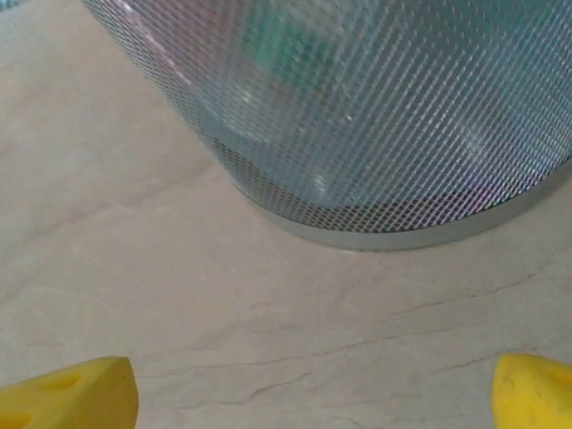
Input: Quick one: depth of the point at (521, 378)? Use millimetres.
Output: 81mm
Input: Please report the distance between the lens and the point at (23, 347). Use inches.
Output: 10.5in
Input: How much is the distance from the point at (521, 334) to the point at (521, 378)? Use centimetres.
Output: 11.6cm
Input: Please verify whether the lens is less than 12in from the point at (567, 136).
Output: yes
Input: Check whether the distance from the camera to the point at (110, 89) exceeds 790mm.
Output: no
